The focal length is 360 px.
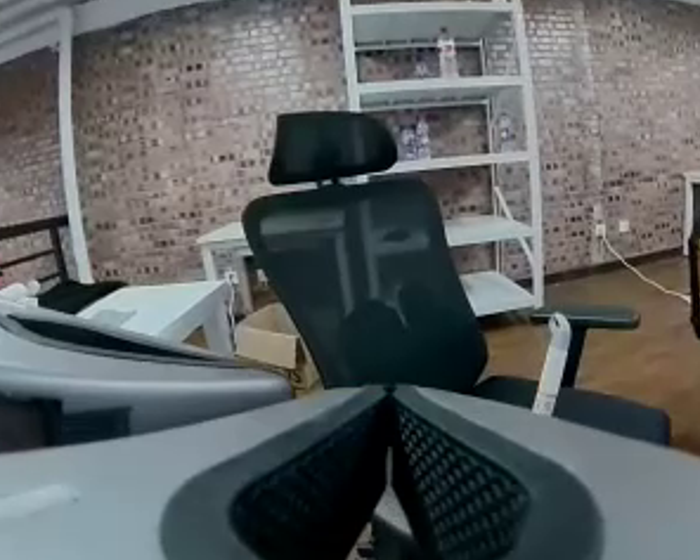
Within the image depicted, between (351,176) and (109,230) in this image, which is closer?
(351,176)

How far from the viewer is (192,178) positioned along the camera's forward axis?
7.796 feet

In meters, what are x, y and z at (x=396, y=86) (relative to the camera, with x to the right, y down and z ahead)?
(0.215, -0.962, 1.598)

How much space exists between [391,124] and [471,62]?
739 mm

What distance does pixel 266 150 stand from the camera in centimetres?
230.3

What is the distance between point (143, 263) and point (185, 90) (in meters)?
1.298

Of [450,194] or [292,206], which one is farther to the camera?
[450,194]

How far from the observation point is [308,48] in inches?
82.36

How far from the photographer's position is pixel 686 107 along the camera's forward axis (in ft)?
6.748

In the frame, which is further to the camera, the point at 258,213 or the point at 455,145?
the point at 455,145

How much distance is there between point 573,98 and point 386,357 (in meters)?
2.547

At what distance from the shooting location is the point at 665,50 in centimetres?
193.3

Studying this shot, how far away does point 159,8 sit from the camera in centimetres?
200.8

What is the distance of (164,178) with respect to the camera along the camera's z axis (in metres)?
2.381

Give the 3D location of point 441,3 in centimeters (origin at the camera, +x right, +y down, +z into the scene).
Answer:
(44.1, -140.8, 144.9)

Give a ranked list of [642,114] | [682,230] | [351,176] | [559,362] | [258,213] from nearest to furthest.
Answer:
[559,362], [258,213], [351,176], [642,114], [682,230]

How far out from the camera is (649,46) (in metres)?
1.936

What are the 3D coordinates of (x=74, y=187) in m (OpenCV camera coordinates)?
(-2.048, -0.589, 2.289)

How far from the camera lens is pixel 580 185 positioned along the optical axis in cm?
227.6

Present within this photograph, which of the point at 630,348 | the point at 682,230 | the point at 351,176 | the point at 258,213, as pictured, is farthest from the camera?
the point at 682,230

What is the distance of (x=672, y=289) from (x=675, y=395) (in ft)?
4.120

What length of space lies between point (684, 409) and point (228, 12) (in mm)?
3374

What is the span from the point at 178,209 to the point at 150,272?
1.808 ft
